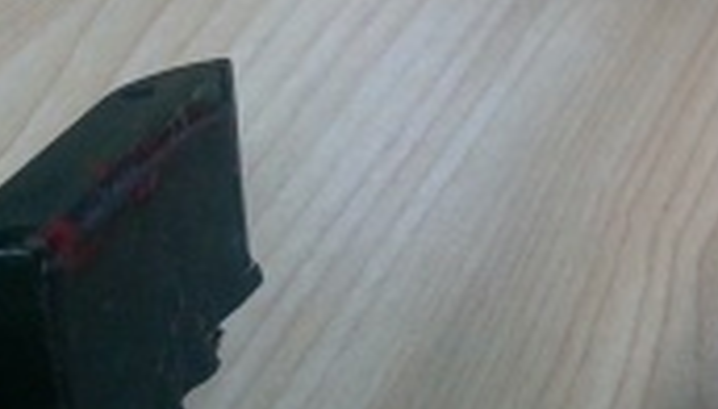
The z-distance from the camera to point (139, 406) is 8.7 cm.
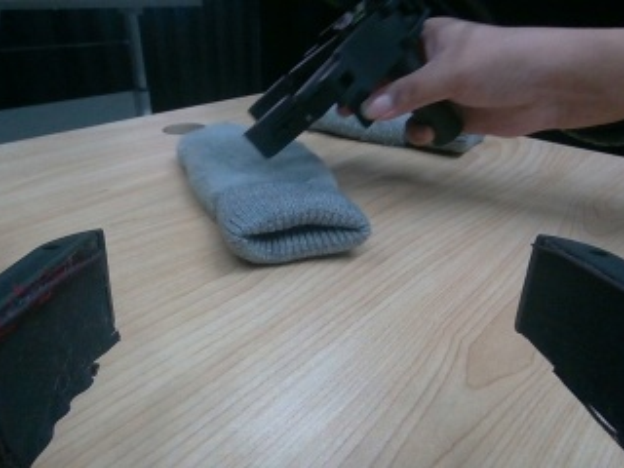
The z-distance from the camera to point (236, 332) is 19.0 cm.
